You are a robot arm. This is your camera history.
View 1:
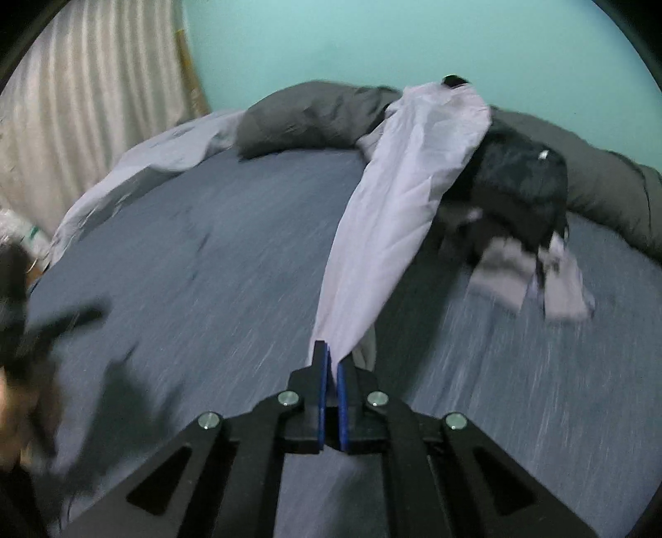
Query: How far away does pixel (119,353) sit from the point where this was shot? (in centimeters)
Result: 31.1 cm
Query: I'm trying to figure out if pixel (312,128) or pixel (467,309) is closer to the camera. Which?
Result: pixel (467,309)
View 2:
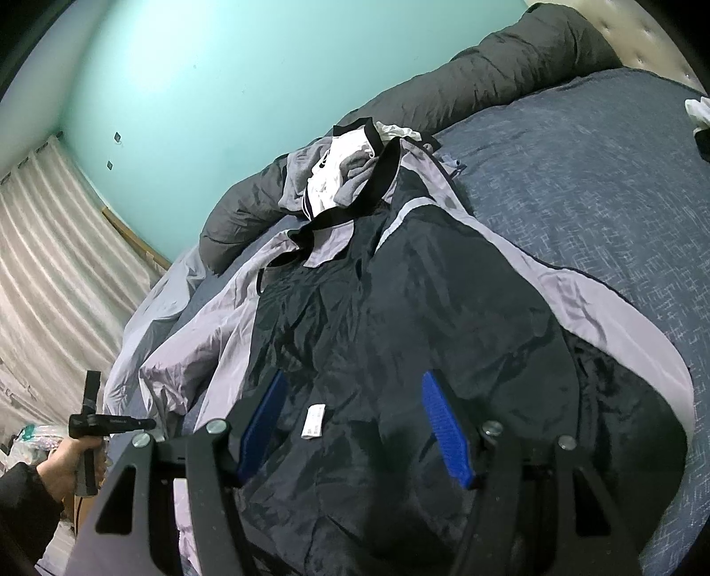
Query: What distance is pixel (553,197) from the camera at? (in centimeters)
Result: 23.8 cm
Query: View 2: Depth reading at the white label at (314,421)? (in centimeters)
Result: 18.2 cm
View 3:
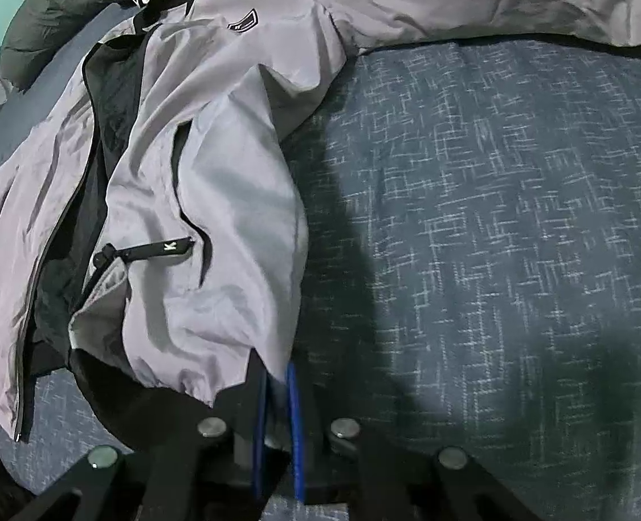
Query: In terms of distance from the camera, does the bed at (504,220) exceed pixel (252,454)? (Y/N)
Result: Y
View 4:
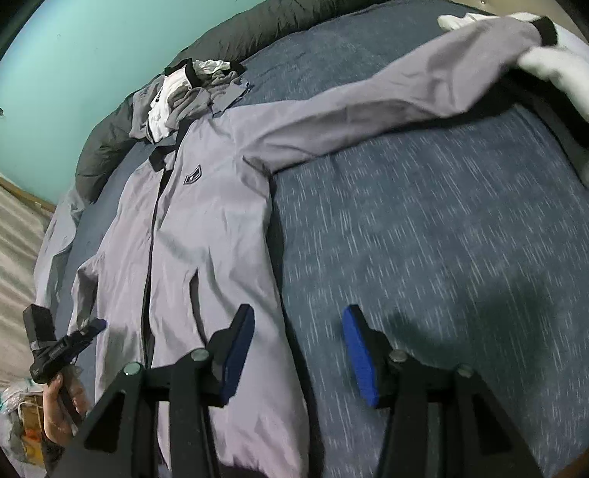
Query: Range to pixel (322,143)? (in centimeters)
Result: 25.9 cm
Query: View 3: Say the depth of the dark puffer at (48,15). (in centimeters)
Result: 59.5 cm
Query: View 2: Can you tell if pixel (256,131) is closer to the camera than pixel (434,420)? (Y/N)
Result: N
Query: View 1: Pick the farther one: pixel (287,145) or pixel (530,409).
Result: pixel (287,145)
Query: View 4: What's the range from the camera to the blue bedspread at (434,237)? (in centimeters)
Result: 16.4 cm
